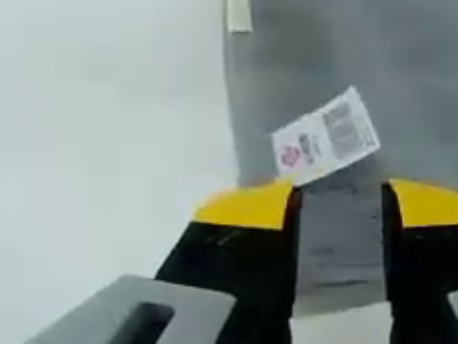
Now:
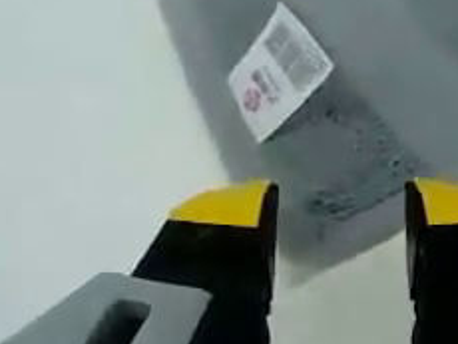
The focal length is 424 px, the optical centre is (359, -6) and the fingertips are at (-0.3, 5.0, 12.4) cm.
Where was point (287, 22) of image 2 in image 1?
[351, 103]
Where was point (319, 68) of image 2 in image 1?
[366, 145]
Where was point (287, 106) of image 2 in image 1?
[323, 168]
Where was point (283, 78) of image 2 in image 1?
[328, 146]
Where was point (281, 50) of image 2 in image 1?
[336, 123]
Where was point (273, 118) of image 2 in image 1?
[306, 174]
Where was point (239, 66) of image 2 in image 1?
[287, 128]
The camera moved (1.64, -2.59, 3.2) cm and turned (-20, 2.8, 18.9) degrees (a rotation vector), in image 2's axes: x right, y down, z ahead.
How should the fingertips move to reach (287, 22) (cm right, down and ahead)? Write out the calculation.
Same point in image 1: (351, 103)
Lens distortion: small
Without the rotation = (351, 103) rotated by (20, -2.8, -18.9) degrees = (342, -45)
Shift in y = -45 − 22 = -67 px
Pixels from centre = -45 − (-6) = -39 px
Depth = (focal length × move down − pixels from centre × move ahead) ÷ shift = (424 × (-2.59) − (-39) × 3.2) ÷ (-67) = (-1098.16 − (-124.8)) ÷ (-67) = -973.36 ÷ (-67) = 14.5 cm
Right of the camera = (x − centre x) × depth ÷ focal length = (287 − 359) × 14.5 ÷ 424 = -2.5 cm
Down from the camera = (y − centre y) × depth ÷ focal length = (22 − (-6)) × 14.5 ÷ 424 = 1.0 cm
Offset = (right, down, depth) − fingertips = (-2.5, 1.0, 14.5) − (-0.3, 5.0, 12.4) = (-2.2, -4.0, 2.1) cm
Between the fingers? no
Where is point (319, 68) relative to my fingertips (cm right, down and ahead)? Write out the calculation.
Same point in image 1: (366, 145)
Lens distortion: small
Without the rotation = (366, 145) rotated by (20, -2.8, -18.9) degrees = (368, -13)
Shift in y = -13 − 68 = -81 px
Pixels from centre = -13 − (-6) = -7 px
Depth = (focal length × move down − pixels from centre × move ahead) ÷ shift = (424 × (-2.59) − (-7) × 3.2) ÷ (-81) = (-1098.16 − (-22.4)) ÷ (-81) = -1075.76 ÷ (-81) = 13.3 cm
Right of the camera = (x − centre x) × depth ÷ focal length = (319 − 359) × 13.3 ÷ 424 = -1.3 cm
Down from the camera = (y − centre y) × depth ÷ focal length = (68 − (-6)) × 13.3 ÷ 424 = 2.3 cm
Offset = (right, down, depth) − fingertips = (-1.3, 2.3, 13.3) − (-0.3, 5.0, 12.4) = (-1.0, -2.7, 0.9) cm
Between the fingers? no
